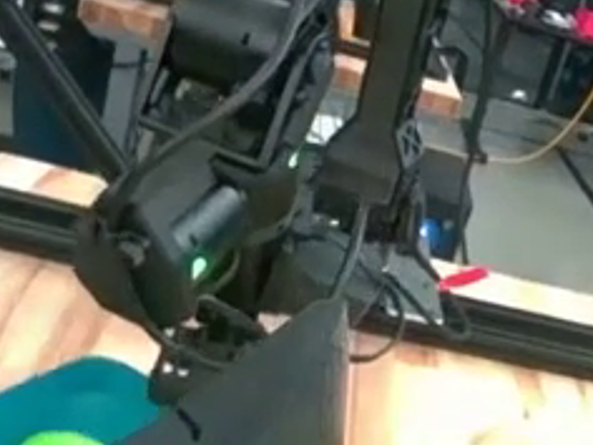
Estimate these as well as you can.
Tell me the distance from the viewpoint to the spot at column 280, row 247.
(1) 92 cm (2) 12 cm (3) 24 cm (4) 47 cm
(4) 47 cm
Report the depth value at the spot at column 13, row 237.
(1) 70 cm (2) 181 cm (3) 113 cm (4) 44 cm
(1) 70 cm
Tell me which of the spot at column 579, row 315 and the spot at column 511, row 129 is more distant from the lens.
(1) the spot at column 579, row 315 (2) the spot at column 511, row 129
(2) the spot at column 511, row 129
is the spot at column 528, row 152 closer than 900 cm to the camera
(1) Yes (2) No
(1) Yes
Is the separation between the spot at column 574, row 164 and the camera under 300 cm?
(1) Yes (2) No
(2) No
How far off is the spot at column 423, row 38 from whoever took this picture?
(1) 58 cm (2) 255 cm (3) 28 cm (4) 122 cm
(1) 58 cm
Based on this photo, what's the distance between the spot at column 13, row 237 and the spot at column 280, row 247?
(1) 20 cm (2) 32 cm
(2) 32 cm
